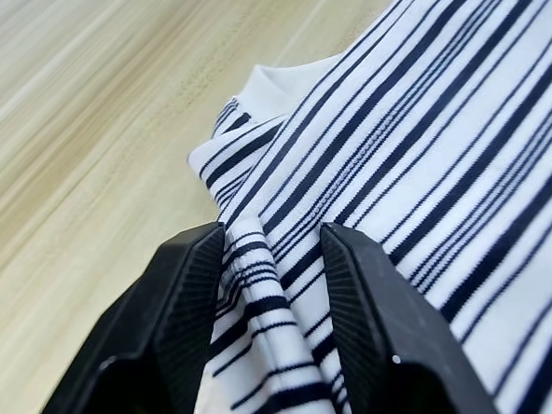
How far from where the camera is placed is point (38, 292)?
0.127 m

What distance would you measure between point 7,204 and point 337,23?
0.206 metres

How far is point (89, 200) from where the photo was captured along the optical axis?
14.6 centimetres

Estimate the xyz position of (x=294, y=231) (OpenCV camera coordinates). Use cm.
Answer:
(0.7, 0.9, 10.3)

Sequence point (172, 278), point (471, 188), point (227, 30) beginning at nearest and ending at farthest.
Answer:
point (172, 278) < point (471, 188) < point (227, 30)

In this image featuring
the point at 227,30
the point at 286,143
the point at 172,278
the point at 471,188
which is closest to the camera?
the point at 172,278

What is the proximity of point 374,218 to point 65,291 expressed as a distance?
0.132 meters

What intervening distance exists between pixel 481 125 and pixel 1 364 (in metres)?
0.206

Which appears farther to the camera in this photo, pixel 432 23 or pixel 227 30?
pixel 227 30

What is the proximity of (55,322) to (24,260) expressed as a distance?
43 mm

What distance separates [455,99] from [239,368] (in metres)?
0.116

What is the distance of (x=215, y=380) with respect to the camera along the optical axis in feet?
0.270

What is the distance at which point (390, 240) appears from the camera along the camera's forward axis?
0.088 m

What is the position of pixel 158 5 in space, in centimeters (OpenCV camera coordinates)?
(-9.2, -15.8, 22.9)

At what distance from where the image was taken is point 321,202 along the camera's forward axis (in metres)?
0.104

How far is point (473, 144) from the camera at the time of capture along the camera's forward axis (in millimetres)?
92

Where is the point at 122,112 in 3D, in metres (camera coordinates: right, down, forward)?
(-0.092, -0.057, 0.174)

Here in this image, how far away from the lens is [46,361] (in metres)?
0.110

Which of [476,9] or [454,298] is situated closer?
[454,298]

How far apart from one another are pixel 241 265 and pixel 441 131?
0.083m

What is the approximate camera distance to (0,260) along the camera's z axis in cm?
14.2

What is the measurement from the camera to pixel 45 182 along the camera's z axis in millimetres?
161

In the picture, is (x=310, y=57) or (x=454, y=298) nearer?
(x=454, y=298)
